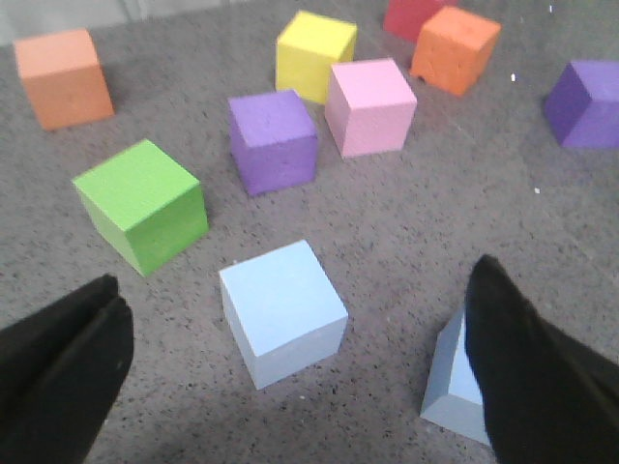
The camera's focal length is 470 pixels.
Please give distance of the spot at pixel column 54, row 187 from the spot at pixel column 124, row 284. (Unit: millimeters) A rough figure will do. Reply in plain English.

My estimate is 116 millimetres.

For the log: distance between the spot at pixel column 552, row 44 and the spot at pixel column 379, row 242? (Unit: millimeters) A rough figure will do. Reply in plain English.

They're about 379 millimetres apart.

Would you say the spot at pixel column 470, row 247 lies more than 200 millimetres from where the camera is?

Yes.

Give me the range from the camera to the spot at pixel column 379, row 242. (Unit: millimeters) A rough figure will do. Reply in plain English.

The depth is 380 millimetres.

How long would a straight line from the spot at pixel column 470, row 247 to the spot at pixel column 232, row 126 be? (Unit: millimeters) A rough figure will do. Reply in plain English.

It's about 216 millimetres.

From where this photo was taken, how far away is the spot at pixel column 552, row 44? (Unit: millimeters) A rough figure will do. Reply in plain English.

About 574 millimetres.

Give me the depth of the spot at pixel column 54, row 187. (Unit: millimeters) A rough figure will do. Reply in plain English.

Looks like 392 millimetres.

How far does the spot at pixel column 232, row 126 lie from the point of view of this shot? (Unit: millimeters) A rough figure will do. Reply in plain English.

386 millimetres.

